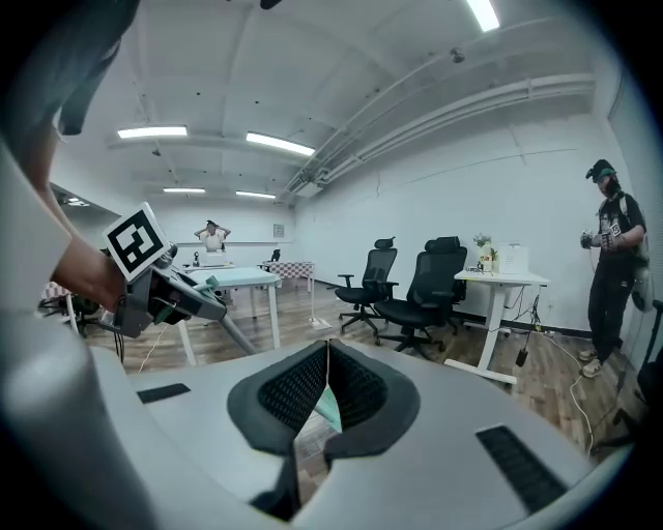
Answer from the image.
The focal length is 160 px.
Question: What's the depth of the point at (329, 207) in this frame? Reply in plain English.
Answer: Along the camera's viewing axis, the point at (329, 207) is 4.36m out.

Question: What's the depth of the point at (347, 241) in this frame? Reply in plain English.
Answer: Along the camera's viewing axis, the point at (347, 241) is 3.81m out.

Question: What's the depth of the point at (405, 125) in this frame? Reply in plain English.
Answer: Along the camera's viewing axis, the point at (405, 125) is 1.72m out.

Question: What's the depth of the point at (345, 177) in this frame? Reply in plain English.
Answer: Along the camera's viewing axis, the point at (345, 177) is 3.77m out.

